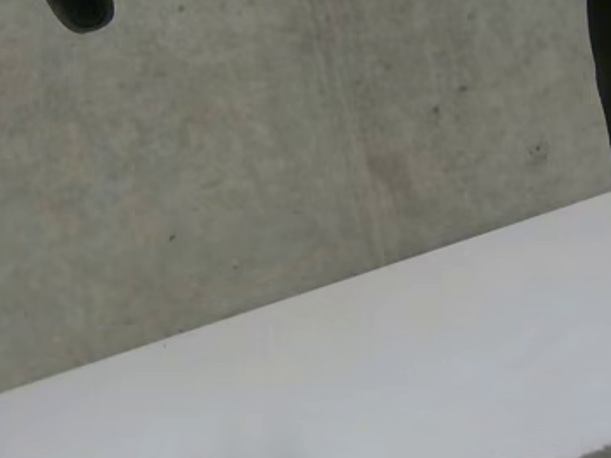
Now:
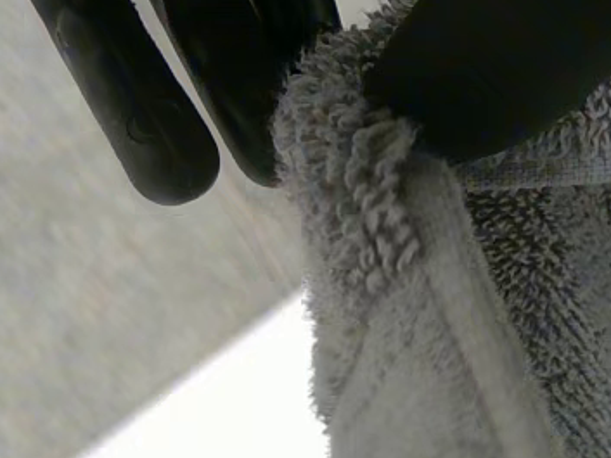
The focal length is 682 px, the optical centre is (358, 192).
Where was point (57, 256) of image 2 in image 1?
[187, 160]
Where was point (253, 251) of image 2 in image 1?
[359, 214]
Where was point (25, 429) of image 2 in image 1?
[111, 303]
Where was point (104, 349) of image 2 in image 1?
[200, 257]
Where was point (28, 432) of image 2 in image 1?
[113, 307]
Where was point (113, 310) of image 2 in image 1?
[218, 224]
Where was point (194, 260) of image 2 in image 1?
[304, 204]
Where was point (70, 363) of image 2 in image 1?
[167, 259]
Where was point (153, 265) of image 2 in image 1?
[266, 196]
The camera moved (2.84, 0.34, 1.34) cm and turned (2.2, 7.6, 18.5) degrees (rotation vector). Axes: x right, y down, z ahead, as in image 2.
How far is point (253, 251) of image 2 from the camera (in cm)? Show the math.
Match in image 1: (359, 214)
Lens distortion: small
Corrected for the turn = (359, 214) rotated by (-2.2, -7.6, -18.5) degrees = (281, 253)
Parallax in x = 281 − 253 = 28 px
Pixels from centre = 281 − 358 = -77 px
Depth = (focal length × move right − pixels from centre × move ahead) / parallax = (682 × 2.84 − (-77) × 1.34) / 28 = (1936.88 − (-103.18)) / 28 = 2040.06 / 28 = 72.9 cm
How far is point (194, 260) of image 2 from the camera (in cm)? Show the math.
Match in image 1: (304, 204)
Lens distortion: small
Corrected for the turn = (304, 204) rotated by (-2.2, -7.6, -18.5) degrees = (224, 262)
Parallax in x = 224 − 194 = 30 px
Pixels from centre = 224 − 358 = -134 px
Depth = (focal length × move right − pixels from centre × move ahead) / parallax = (682 × 2.84 − (-134) × 1.34) / 30 = (1936.88 − (-179.56)) / 30 = 2116.44 / 30 = 70.5 cm
